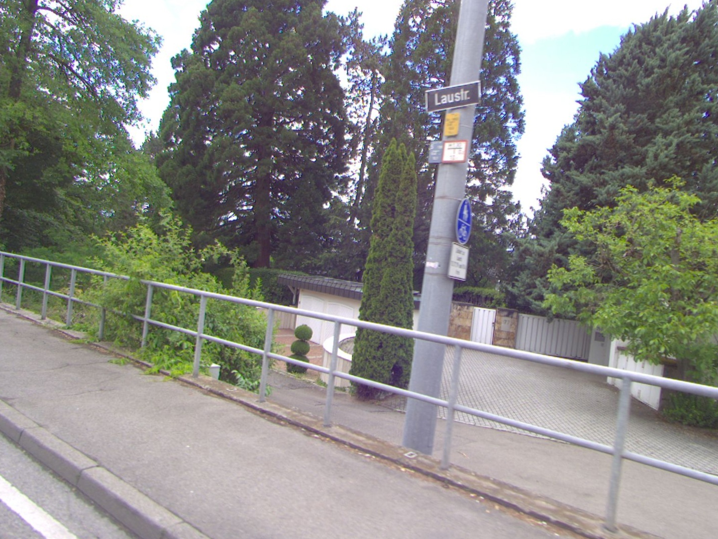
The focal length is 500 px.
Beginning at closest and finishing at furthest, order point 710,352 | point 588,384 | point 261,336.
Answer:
point 261,336 < point 710,352 < point 588,384

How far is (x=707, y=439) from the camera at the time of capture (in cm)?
923

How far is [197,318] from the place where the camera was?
7.31 m

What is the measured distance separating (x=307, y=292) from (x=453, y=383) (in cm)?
1378

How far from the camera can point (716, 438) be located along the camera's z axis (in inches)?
368

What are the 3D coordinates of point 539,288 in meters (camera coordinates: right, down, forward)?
(6.03, 0.61, 16.03)

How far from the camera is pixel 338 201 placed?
3568 centimetres

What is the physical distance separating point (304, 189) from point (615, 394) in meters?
21.8

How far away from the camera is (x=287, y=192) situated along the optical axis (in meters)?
34.3

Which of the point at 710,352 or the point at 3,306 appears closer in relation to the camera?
the point at 710,352

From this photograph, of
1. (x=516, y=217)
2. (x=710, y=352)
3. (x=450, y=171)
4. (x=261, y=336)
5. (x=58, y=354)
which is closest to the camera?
(x=450, y=171)

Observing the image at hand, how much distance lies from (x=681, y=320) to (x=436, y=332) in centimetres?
760

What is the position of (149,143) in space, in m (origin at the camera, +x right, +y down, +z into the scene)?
(-22.56, -13.15, 57.45)

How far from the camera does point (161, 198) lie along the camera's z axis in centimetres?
1794

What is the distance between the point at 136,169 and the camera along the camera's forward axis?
16611 millimetres

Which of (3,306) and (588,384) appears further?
(588,384)

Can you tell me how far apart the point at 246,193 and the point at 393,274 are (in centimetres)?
2880

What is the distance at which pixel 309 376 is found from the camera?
15.9 meters

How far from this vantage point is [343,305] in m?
22.5

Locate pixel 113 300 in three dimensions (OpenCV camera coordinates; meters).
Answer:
(-3.53, 0.44, 7.60)

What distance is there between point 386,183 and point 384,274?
6.86 feet

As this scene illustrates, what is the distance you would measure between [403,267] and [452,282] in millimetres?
6922

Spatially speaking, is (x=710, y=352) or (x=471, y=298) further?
(x=471, y=298)
